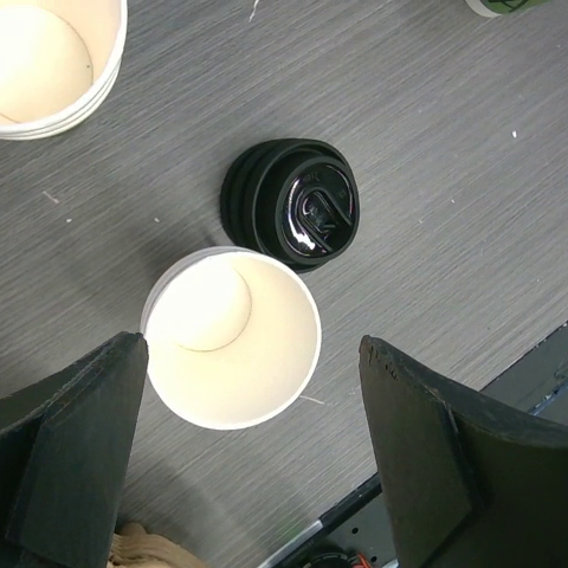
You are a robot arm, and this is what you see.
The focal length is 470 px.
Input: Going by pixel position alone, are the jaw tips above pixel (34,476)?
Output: yes
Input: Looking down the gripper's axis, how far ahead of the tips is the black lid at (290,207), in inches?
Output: about 5.4 inches
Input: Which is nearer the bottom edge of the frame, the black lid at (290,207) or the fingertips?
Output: the fingertips
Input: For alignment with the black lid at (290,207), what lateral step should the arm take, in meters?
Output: 0.022 meters right
